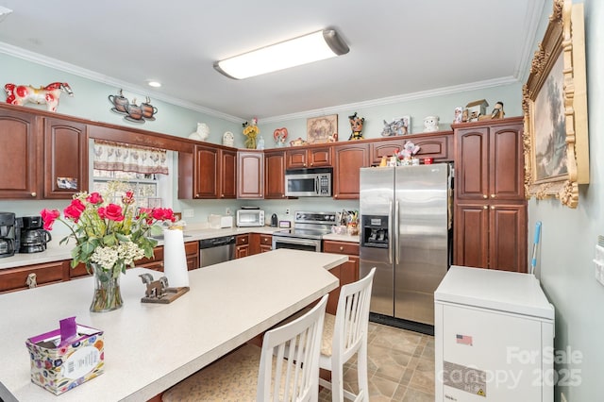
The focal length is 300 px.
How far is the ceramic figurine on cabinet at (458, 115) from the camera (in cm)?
326.8
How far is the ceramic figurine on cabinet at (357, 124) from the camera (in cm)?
412.1
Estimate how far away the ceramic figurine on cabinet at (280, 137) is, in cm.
482.4
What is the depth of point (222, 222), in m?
4.547
